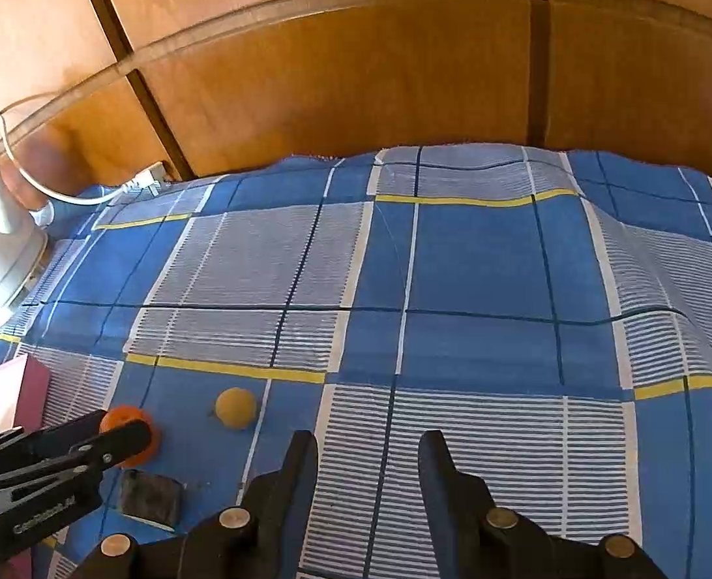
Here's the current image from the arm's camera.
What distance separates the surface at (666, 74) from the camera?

That's 24.8 centimetres.

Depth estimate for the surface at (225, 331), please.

Its depth is about 26.7 centimetres.

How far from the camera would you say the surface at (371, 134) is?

About 37.8 centimetres from the camera.

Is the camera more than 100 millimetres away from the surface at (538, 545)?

no

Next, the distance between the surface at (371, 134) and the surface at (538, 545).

That's roughly 37.8 centimetres.

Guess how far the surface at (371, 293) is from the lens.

Somewhere near 26.3 centimetres.

